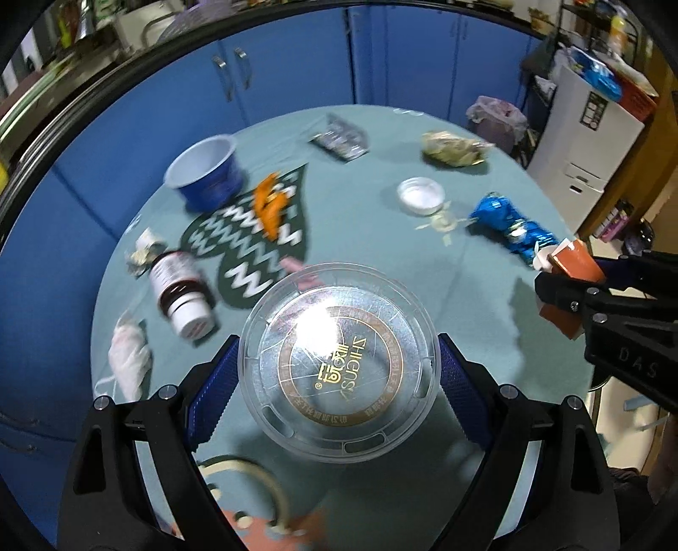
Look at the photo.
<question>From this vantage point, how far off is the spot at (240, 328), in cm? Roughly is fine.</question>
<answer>Roughly 19 centimetres.</answer>
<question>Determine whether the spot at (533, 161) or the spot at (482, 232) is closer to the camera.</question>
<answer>It looks like the spot at (482, 232) is nearer.</answer>
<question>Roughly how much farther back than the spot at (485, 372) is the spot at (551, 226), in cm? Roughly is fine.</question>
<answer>About 12 centimetres.</answer>
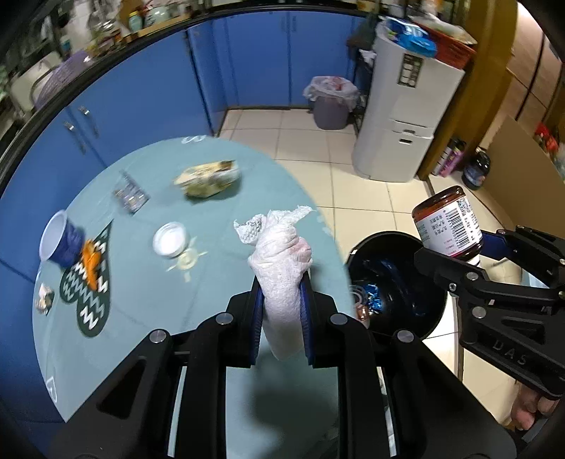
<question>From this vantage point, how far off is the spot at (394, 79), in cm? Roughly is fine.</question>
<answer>Roughly 58 centimetres.</answer>
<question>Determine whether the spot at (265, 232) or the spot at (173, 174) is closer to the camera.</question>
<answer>It looks like the spot at (265, 232) is nearer.</answer>
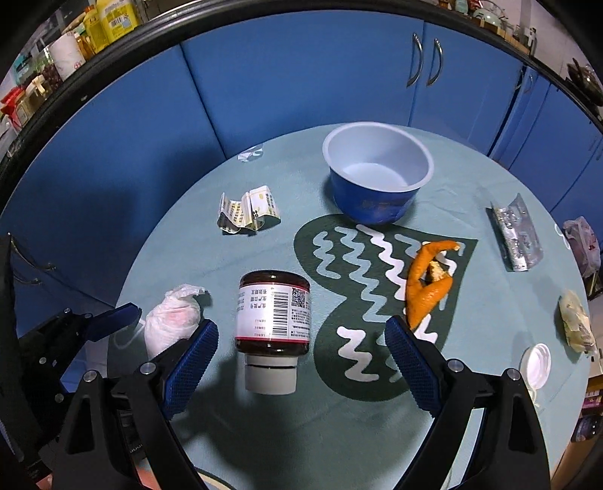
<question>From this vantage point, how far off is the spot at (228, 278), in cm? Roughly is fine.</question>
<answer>Roughly 17 centimetres.</answer>
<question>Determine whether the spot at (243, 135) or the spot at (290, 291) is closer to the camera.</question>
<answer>It looks like the spot at (290, 291) is nearer.</answer>
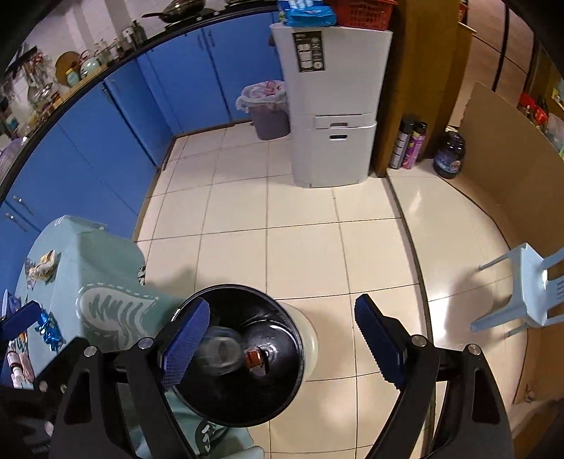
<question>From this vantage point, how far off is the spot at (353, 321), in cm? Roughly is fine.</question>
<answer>Roughly 68 centimetres.</answer>
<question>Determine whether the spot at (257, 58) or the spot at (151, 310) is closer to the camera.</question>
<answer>It looks like the spot at (151, 310) is nearer.</answer>
